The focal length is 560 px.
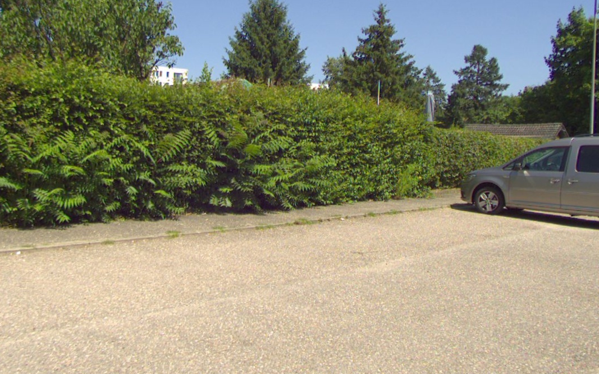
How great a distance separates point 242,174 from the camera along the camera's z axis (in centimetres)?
1060

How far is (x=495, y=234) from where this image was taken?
10036 mm

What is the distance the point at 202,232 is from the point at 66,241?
2.06 meters

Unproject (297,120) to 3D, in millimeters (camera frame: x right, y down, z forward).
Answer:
(-69, -1338, 11658)

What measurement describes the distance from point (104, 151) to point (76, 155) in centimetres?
57

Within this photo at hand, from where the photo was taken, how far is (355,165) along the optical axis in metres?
13.7

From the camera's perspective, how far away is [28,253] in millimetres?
6156

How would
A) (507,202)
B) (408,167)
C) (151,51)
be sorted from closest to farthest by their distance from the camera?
(151,51) → (507,202) → (408,167)

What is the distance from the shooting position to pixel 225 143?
34.7ft

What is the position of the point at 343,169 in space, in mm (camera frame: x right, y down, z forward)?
(957, -381, 12881)

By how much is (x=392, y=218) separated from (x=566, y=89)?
45.3 metres

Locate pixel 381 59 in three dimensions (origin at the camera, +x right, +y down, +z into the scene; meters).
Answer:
(6.08, -9.34, 43.43)

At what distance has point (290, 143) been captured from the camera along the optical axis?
461 inches

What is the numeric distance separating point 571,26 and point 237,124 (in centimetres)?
4658

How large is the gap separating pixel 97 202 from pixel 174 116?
207 cm

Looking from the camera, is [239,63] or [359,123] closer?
[359,123]

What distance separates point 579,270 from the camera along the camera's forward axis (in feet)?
24.8

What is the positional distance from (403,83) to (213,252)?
3843 cm

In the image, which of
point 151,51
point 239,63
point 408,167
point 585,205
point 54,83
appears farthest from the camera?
point 239,63

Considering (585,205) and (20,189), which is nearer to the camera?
(20,189)

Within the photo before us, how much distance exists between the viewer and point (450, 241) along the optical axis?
357 inches

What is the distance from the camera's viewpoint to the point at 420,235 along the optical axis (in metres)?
9.35
